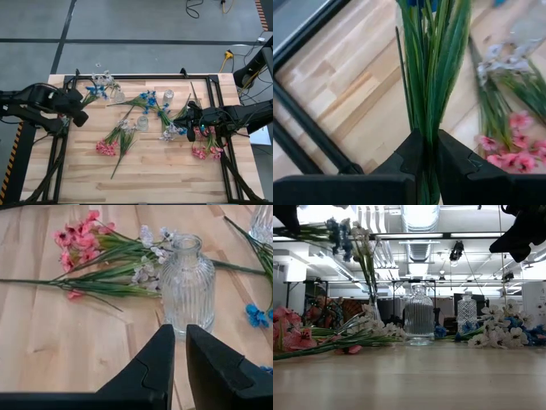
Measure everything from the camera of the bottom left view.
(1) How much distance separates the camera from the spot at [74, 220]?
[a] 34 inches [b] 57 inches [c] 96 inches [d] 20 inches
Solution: [d]
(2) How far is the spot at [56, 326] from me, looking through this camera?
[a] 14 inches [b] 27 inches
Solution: [a]
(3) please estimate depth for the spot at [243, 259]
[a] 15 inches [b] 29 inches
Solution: [a]
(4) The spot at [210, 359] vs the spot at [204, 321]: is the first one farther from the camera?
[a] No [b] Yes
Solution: [a]
